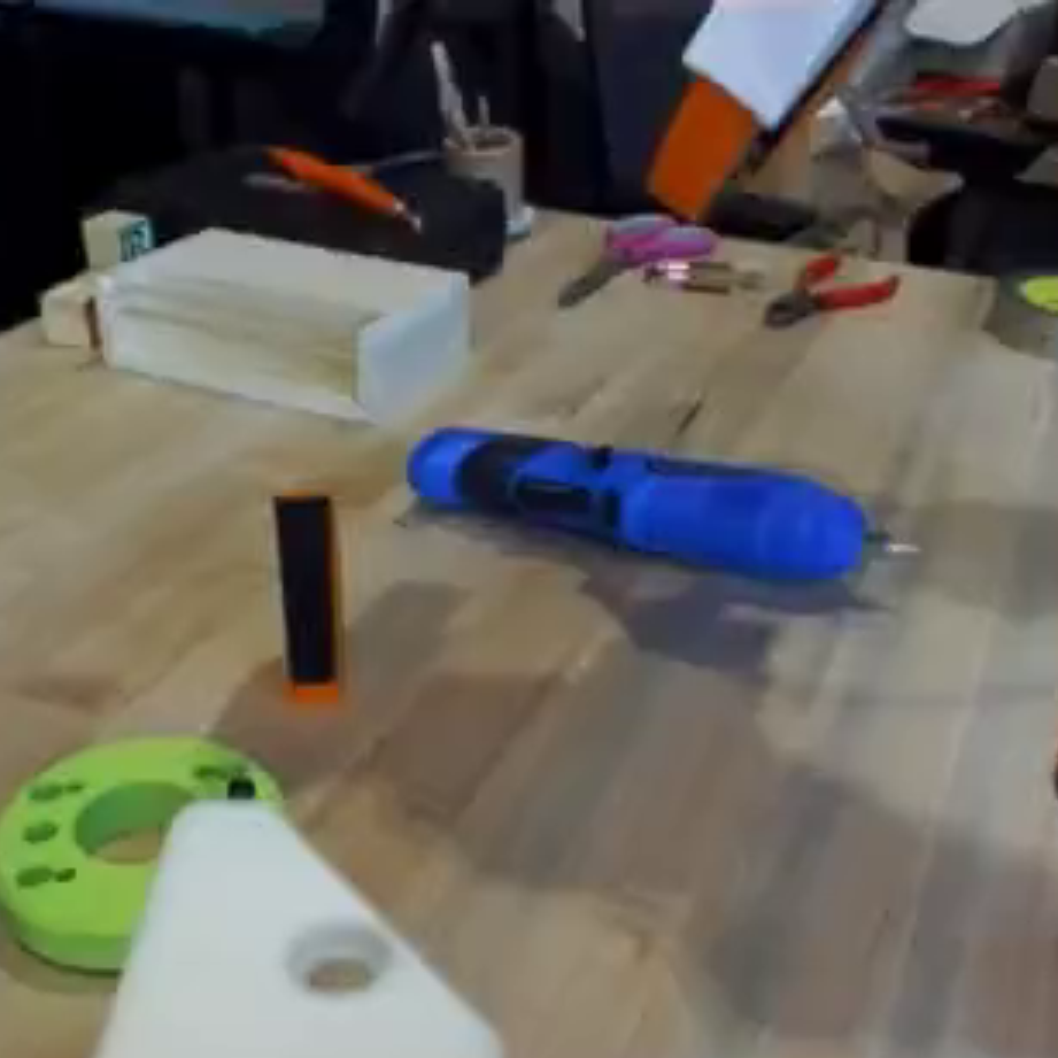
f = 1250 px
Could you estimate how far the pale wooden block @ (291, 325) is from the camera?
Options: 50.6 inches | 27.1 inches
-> 27.1 inches
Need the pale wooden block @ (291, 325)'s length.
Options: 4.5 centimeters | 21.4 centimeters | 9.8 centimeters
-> 21.4 centimeters
